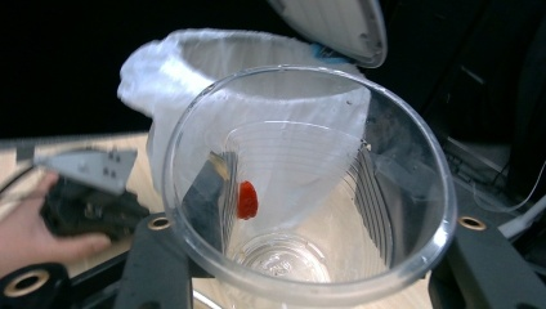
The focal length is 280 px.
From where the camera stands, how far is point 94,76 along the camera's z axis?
115.6cm

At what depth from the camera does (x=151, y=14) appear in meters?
1.08

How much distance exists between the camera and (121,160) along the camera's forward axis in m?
0.28

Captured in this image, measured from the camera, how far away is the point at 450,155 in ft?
6.59

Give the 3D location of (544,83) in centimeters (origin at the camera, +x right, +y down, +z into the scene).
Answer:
(132.3, -34.7, 135.9)

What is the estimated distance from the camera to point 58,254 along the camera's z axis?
27.4 centimetres

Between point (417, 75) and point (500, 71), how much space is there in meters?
0.39

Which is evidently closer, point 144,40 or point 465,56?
point 144,40

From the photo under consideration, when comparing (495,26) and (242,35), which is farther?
(495,26)

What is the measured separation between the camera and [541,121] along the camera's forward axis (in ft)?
4.78

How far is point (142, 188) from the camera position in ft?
1.41

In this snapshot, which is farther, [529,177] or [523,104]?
[529,177]

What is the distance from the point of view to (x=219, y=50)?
1.171ft

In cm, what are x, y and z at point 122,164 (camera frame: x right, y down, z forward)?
(-14.9, 1.0, 27.7)

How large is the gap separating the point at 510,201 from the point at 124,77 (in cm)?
221.7

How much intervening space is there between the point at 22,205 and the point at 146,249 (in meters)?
0.31
